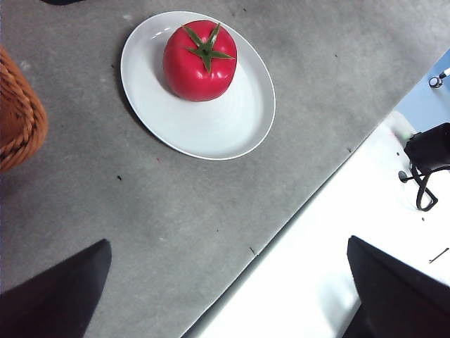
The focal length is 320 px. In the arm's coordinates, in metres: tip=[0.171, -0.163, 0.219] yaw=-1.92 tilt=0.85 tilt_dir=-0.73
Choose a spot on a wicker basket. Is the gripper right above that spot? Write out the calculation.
Wicker basket: pixel (24, 124)
Going straight down, the gripper lands at: (148, 283)
Offset right in the image ≈ -0.109 m
Offset up in the image ≈ 0.101 m
Image right, in the arm's axes = (cos(yaw), sin(yaw)) = (cos(-1.92), sin(-1.92)) = (-0.342, -0.940)
Image up, in the arm's axes = (-sin(yaw), cos(yaw)) = (0.940, -0.342)
Move = offset right · image right + offset up · image up = -0.109 · (-0.342, -0.940) + 0.101 · (0.940, -0.342) = (0.132, 0.068) m
New position = tip + move = (0.171, -0.163) + (0.132, 0.068) = (0.303, -0.095) m
Distance to move = √(0.132² + 0.068²) = 0.148 m
Lined up (within 0.02 m)? 0.148 ≥ 0.02, so no
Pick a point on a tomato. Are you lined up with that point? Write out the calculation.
Tomato: pixel (200, 54)
Going straight down, the gripper lands at: (148, 283)
Offset right in the image ≈ 0.018 m
Offset up in the image ≈ 0.204 m
Image right, in the arm's axes = (cos(yaw), sin(yaw)) = (cos(-1.92), sin(-1.92)) = (-0.342, -0.940)
Image up, in the arm's axes = (-sin(yaw), cos(yaw)) = (0.940, -0.342)
Move = offset right · image right + offset up · image up = 0.018 · (-0.342, -0.940) + 0.204 · (0.940, -0.342) = (0.186, -0.087) m
New position = tip + move = (0.171, -0.163) + (0.186, -0.087) = (0.357, -0.250) m
Distance to move = √(0.186² + (-0.087)²) = 0.205 m
Lined up (within 0.02 m)? 0.205 ≥ 0.02, so no
